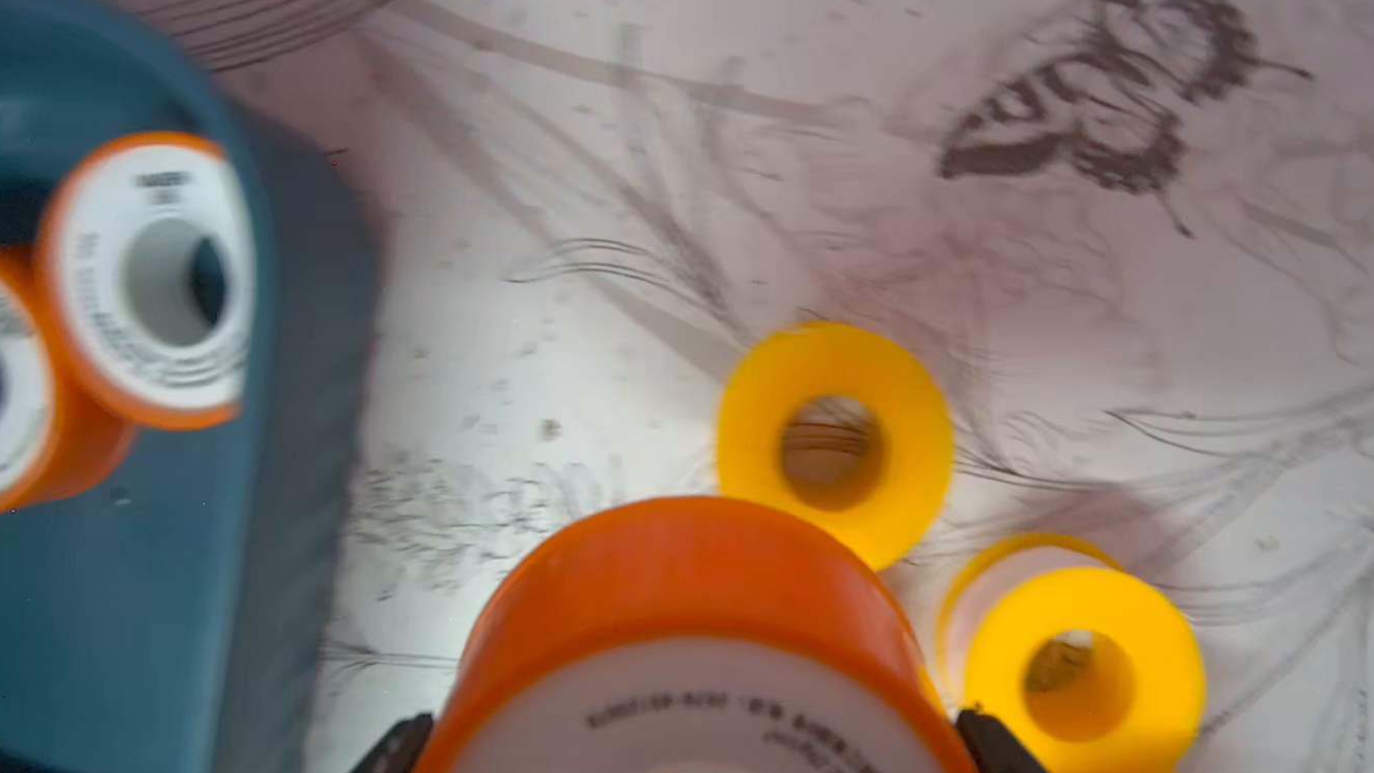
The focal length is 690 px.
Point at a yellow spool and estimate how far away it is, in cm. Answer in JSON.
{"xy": [817, 361], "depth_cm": 16.6}
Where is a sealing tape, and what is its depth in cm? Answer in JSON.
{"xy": [693, 640], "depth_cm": 6.9}
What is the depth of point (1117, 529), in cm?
18.9
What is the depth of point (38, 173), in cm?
20.1
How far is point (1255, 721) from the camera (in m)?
0.191
